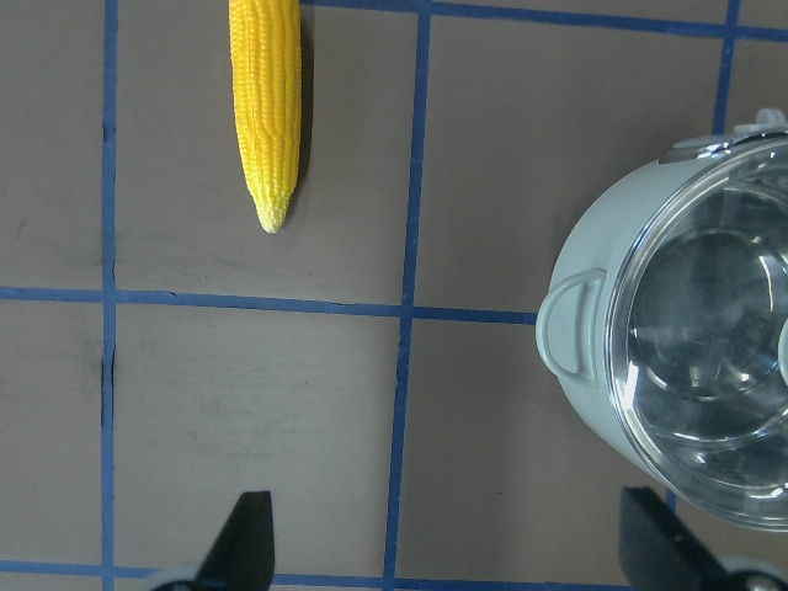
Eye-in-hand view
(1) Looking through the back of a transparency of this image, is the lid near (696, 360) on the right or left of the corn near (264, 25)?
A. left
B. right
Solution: A. left
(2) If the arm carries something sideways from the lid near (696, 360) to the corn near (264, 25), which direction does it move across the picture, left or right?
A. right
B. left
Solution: B. left
